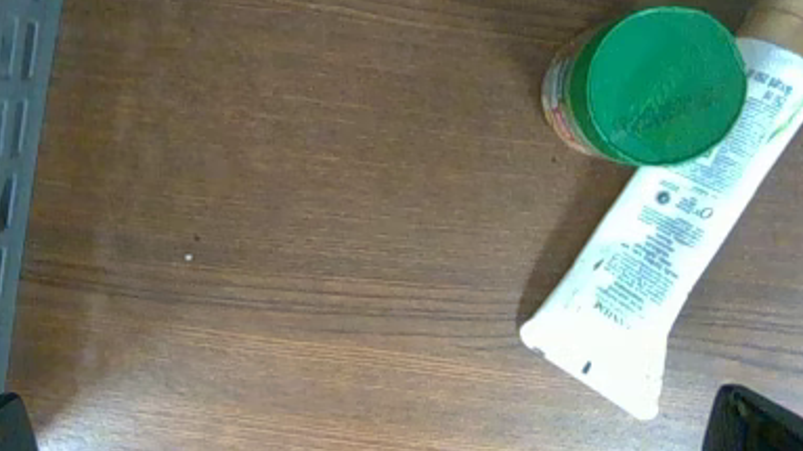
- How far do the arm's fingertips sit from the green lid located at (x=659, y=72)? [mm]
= 230
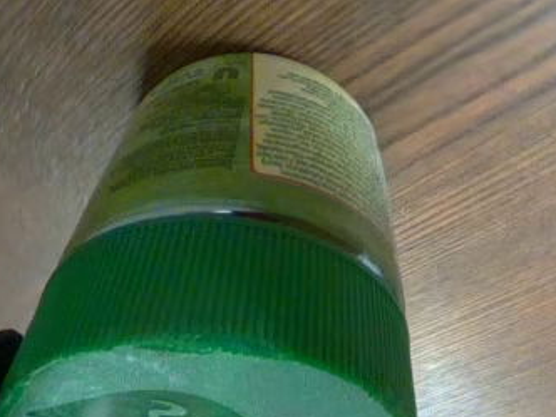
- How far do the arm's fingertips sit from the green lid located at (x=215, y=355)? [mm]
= 30
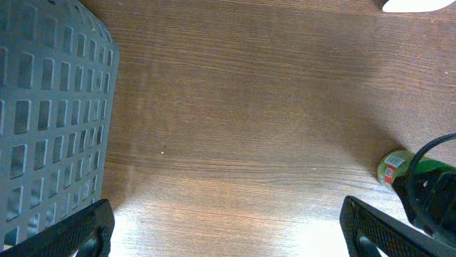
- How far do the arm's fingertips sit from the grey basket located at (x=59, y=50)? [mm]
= 225
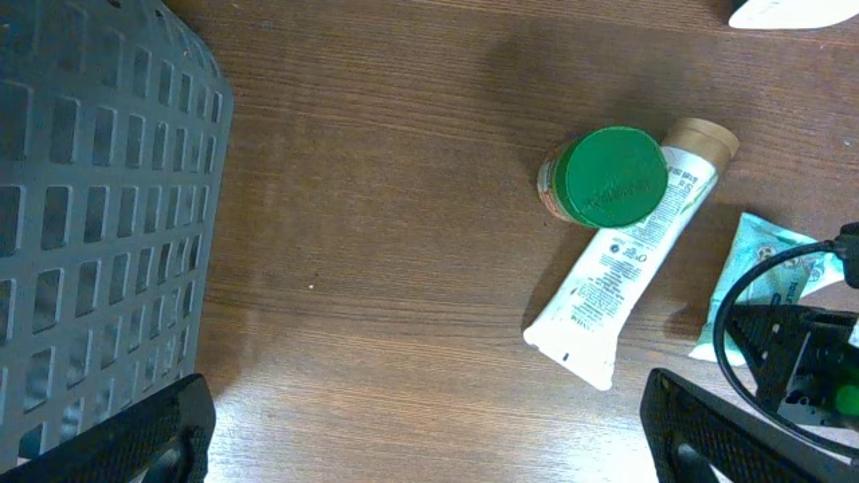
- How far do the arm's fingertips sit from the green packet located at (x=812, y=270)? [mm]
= 376
